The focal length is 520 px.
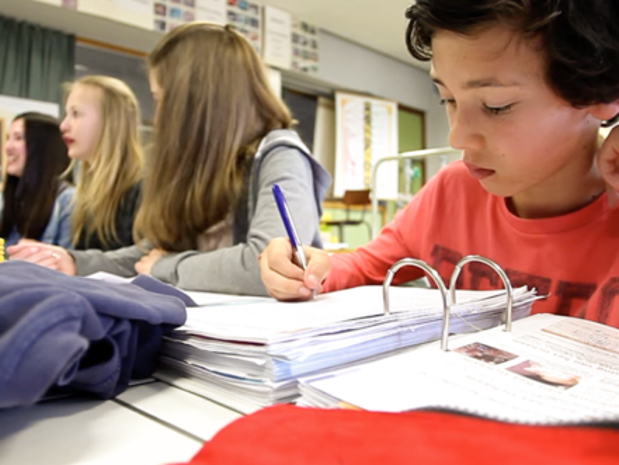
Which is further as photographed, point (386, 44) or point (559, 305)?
point (386, 44)

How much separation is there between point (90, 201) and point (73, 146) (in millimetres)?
262

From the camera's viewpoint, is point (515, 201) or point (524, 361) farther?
point (515, 201)

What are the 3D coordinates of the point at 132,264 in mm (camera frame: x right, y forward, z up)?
(-423, 1220, -76)

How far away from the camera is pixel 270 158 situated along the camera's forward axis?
3.44 ft

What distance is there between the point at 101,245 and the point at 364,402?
53.5 inches

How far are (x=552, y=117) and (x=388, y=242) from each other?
1.32 feet

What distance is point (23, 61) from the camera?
132 inches

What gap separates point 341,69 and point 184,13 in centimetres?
178

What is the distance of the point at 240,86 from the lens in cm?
115

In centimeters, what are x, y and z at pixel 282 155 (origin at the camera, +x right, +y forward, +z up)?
(-6, 104, 16)

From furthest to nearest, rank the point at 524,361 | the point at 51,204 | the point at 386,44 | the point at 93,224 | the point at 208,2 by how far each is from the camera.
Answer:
1. the point at 386,44
2. the point at 208,2
3. the point at 51,204
4. the point at 93,224
5. the point at 524,361

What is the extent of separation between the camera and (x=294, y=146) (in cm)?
105

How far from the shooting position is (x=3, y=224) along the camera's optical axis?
71.0 inches

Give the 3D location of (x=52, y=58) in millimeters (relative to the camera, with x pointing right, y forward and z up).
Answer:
(-1796, 3493, 1215)

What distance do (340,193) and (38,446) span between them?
489 centimetres

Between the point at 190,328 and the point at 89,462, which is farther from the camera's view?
the point at 190,328

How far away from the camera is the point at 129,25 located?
11.0 feet

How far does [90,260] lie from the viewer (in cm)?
114

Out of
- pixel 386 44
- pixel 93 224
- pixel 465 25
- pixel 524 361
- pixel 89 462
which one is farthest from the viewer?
pixel 386 44

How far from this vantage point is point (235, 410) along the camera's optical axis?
0.35 m

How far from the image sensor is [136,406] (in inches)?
14.0

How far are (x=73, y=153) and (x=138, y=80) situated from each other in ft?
8.28
